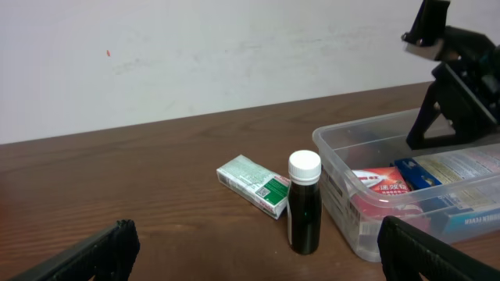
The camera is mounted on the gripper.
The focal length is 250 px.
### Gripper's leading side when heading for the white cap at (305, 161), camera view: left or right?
Right

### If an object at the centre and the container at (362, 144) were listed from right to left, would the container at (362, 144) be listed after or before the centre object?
Before

